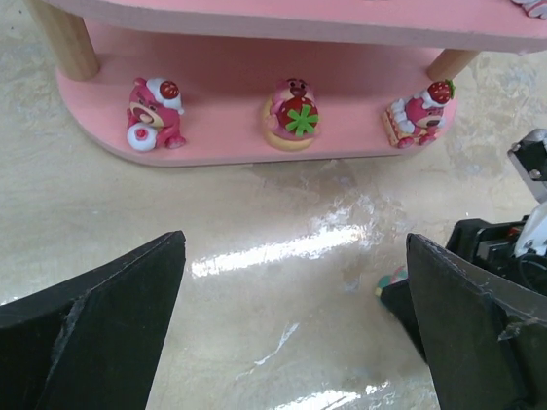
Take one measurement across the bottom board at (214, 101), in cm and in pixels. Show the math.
Real size ≈ 28.5 cm
Edge pixels: (59, 89), (379, 114)
Size in pixels = sqrt((379 - 59)^2 + (114 - 89)^2) = 321 px
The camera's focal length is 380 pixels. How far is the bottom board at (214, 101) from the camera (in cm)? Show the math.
Distance from the camera = focal length * real size / size in pixels = 380 * 28.5 / 321 = 33.7 cm
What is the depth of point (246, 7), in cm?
17.6
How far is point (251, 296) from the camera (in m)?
0.314
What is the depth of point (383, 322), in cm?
33.9
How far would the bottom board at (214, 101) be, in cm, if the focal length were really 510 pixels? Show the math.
Distance from the camera = focal length * real size / size in pixels = 510 * 28.5 / 321 = 45.3 cm
